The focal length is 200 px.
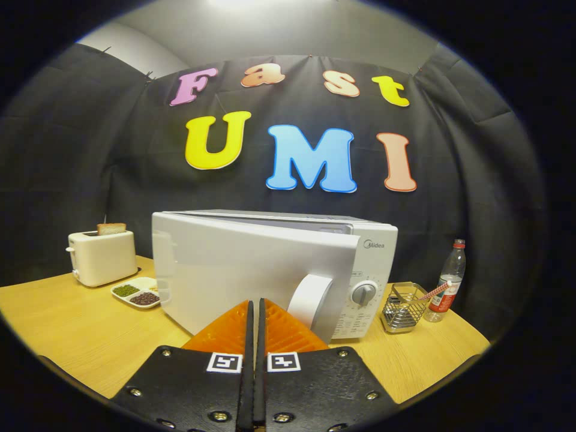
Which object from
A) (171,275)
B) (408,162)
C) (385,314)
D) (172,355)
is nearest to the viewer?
(172,355)

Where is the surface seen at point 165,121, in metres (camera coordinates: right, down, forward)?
(-0.601, -0.572, 0.750)

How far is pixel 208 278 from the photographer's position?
0.636ft

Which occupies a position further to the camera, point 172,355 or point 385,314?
point 385,314

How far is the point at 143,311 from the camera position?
0.925 feet

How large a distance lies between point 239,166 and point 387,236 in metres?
0.62

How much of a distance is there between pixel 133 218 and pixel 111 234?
0.40 metres

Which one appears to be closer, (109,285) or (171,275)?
(171,275)

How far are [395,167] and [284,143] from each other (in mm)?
455

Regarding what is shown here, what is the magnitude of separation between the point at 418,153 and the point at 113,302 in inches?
47.11

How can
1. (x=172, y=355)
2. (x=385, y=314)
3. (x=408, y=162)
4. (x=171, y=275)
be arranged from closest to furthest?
(x=172, y=355) → (x=171, y=275) → (x=385, y=314) → (x=408, y=162)

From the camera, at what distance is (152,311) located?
28.9cm

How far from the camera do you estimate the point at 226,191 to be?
0.71 m

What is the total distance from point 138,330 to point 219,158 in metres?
0.72

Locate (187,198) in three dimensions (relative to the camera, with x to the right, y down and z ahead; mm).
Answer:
(-404, -87, 720)

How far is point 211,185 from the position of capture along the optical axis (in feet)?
2.36

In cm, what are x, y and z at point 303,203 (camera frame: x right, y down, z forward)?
(5.7, -5.0, 69.4)

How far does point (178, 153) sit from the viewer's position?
733 mm

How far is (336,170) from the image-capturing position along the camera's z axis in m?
0.69

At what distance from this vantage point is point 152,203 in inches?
28.32

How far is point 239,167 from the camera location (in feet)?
2.35

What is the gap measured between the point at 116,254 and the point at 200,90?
0.97 m

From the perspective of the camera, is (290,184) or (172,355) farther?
(290,184)
